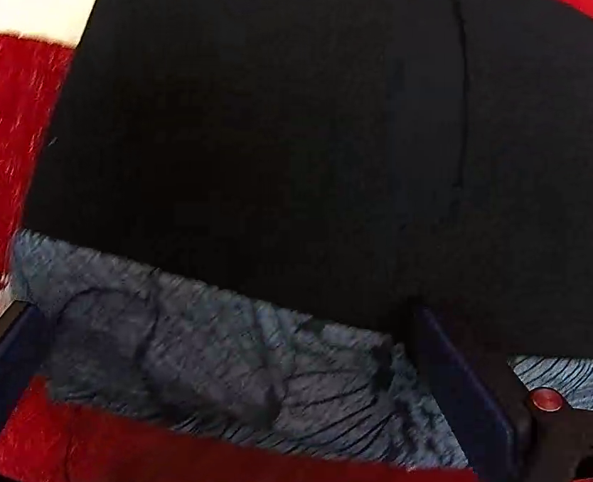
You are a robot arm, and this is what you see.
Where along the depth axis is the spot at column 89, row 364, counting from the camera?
10.2 centimeters.
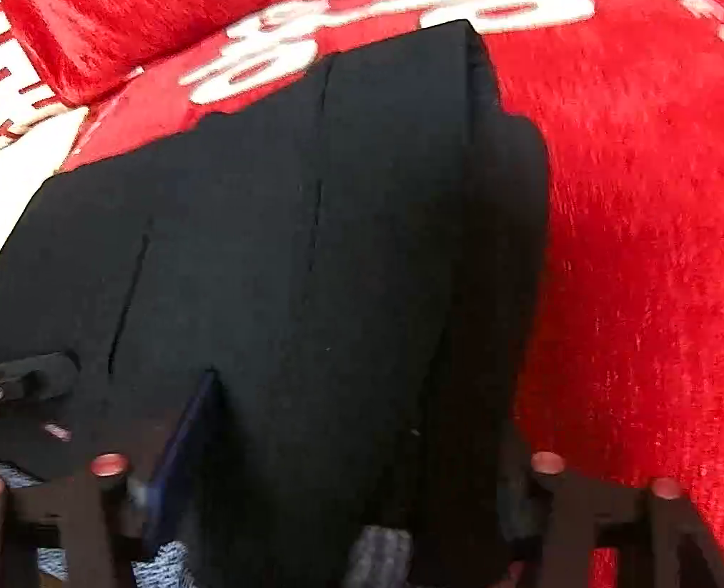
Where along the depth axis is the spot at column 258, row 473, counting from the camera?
10.0 centimeters.
